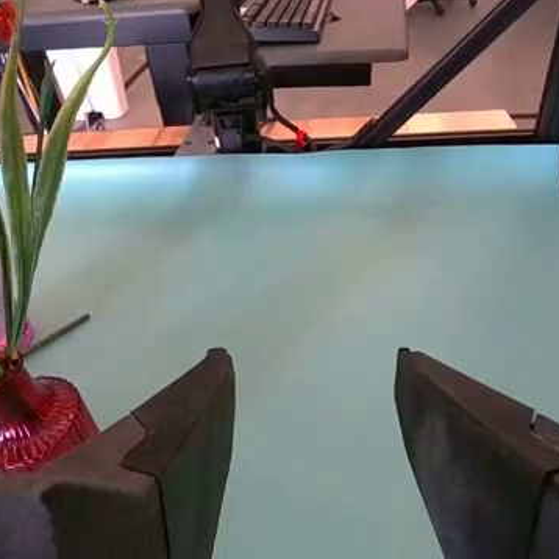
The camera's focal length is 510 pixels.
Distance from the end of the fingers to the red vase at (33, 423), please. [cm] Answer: 19.9cm
